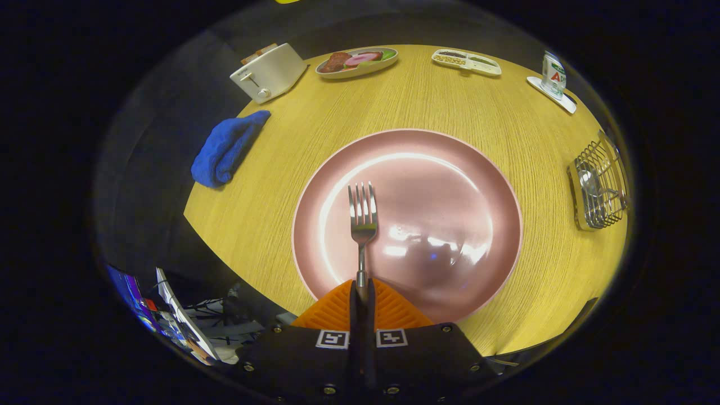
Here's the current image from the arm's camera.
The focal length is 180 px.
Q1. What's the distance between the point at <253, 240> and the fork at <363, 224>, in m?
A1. about 0.163 meters

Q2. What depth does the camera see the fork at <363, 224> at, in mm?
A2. about 165 millimeters

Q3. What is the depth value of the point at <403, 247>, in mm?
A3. about 156 millimeters

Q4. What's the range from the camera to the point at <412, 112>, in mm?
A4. about 209 millimeters

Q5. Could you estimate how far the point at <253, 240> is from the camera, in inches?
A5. about 8.6 inches

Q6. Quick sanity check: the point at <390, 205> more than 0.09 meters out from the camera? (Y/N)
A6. Y

